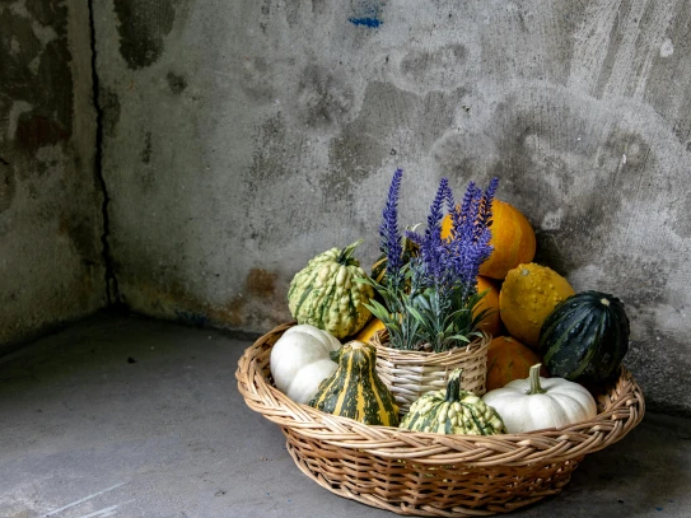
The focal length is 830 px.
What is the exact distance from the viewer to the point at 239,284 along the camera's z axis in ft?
11.4

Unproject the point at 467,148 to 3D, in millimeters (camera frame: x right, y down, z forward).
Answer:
(432, -393, 2982)

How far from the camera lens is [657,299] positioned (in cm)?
282

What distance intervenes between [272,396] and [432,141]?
4.01 ft

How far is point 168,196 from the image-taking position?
355 cm

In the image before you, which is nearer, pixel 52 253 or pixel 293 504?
pixel 293 504

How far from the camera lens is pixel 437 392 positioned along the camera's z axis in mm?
2229

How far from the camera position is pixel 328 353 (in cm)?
256

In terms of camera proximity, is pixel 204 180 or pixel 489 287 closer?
pixel 489 287

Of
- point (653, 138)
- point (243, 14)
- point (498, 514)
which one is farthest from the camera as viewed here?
point (243, 14)

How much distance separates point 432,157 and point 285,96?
0.64 meters

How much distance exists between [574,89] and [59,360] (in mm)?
2157

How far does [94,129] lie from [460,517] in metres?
2.36

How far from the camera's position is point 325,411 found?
2.22 m

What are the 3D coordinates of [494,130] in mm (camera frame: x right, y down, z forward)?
(516, -447, 2931)

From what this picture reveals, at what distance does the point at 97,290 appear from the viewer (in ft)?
12.2

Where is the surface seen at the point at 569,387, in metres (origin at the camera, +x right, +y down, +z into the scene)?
(0.62, 0.36, 2.36)

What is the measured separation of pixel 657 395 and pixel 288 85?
174cm

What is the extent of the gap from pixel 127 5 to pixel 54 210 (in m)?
0.92

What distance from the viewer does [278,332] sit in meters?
2.78

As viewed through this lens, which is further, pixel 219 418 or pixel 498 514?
pixel 219 418

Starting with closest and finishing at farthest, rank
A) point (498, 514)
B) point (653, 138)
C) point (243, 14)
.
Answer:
point (498, 514)
point (653, 138)
point (243, 14)

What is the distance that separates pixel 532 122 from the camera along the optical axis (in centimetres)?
288
